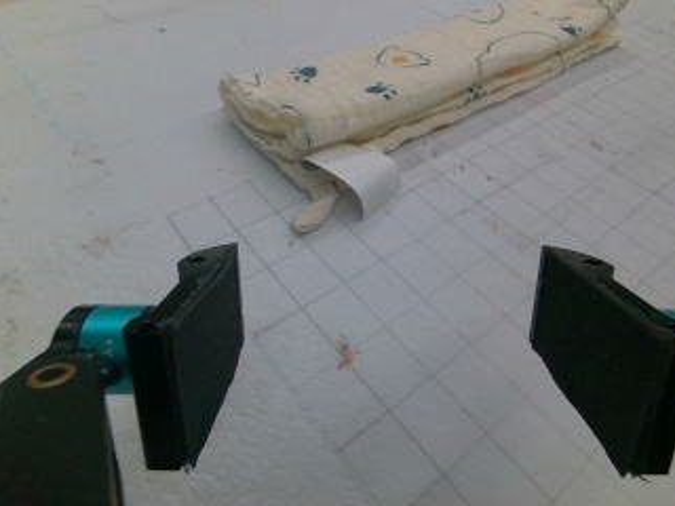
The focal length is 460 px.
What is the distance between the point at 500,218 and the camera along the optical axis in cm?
20.5

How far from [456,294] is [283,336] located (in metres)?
0.068

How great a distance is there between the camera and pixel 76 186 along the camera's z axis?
0.205m

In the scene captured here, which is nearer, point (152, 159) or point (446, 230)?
point (446, 230)

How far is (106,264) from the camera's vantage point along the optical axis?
17.7 cm

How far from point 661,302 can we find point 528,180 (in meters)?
0.080

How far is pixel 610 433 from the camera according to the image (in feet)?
0.248

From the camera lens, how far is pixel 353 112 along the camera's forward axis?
0.675 ft

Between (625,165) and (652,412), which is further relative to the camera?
(625,165)

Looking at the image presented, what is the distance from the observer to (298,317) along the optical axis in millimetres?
166

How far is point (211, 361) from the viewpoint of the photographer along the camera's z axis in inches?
3.27

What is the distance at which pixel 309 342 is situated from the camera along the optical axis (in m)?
0.159

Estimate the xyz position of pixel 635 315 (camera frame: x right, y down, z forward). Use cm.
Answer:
(4.8, 1.0, 7.3)

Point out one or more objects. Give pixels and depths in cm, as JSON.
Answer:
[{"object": "shiny paper tag", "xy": [357, 178], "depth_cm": 19.5}]

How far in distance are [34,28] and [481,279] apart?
328mm

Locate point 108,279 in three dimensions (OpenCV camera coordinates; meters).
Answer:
(-0.086, 0.010, 0.173)

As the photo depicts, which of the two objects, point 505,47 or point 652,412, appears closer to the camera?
point 652,412

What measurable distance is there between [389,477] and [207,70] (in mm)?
247
